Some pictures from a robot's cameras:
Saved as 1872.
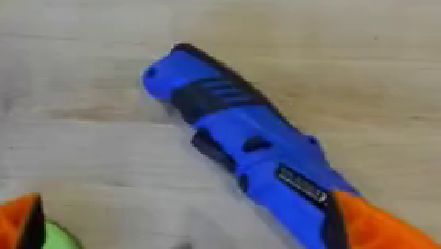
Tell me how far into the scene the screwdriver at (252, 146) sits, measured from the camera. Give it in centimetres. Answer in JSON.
{"value_cm": 35.3}
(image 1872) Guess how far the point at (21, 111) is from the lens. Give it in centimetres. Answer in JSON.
{"value_cm": 40.8}
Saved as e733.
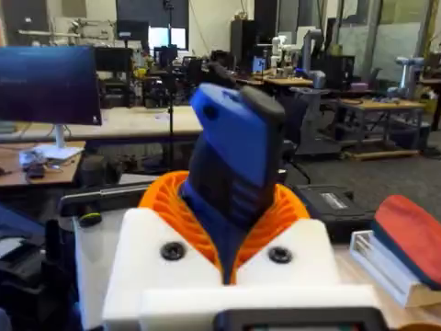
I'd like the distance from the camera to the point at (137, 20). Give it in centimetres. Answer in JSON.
{"value_cm": 520.5}
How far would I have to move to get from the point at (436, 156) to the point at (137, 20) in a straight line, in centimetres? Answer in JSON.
{"value_cm": 480.4}
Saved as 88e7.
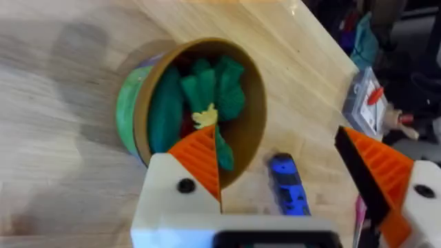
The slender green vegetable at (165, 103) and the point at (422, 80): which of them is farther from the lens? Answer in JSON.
{"value": "point at (422, 80)"}
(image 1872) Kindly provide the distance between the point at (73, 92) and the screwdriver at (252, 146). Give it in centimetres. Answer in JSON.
{"value_cm": 14.2}
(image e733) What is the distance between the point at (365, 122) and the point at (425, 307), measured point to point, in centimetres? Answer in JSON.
{"value_cm": 431.1}
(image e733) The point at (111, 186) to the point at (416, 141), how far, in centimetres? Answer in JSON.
{"value_cm": 509.9}
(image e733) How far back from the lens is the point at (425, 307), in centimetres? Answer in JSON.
{"value_cm": 62.5}
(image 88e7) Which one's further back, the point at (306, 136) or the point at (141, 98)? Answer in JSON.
{"value": "point at (306, 136)"}
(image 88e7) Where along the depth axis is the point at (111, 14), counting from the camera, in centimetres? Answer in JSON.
{"value_cm": 24.3}
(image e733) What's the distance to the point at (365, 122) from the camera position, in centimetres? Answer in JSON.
{"value_cm": 454.1}
